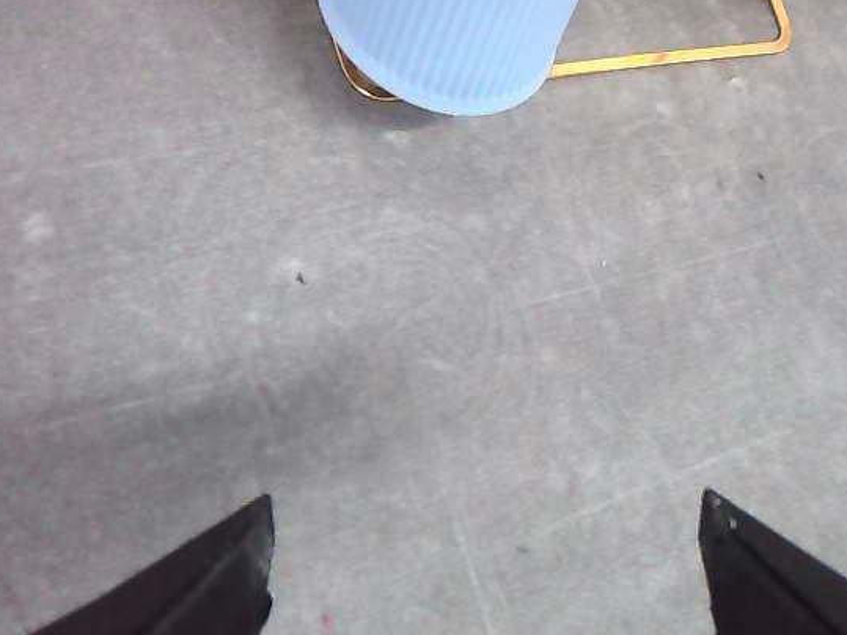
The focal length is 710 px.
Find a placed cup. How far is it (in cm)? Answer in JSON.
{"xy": [443, 30], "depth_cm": 21.0}
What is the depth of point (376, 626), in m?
0.230
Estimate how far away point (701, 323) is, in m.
0.303
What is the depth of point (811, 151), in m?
0.351
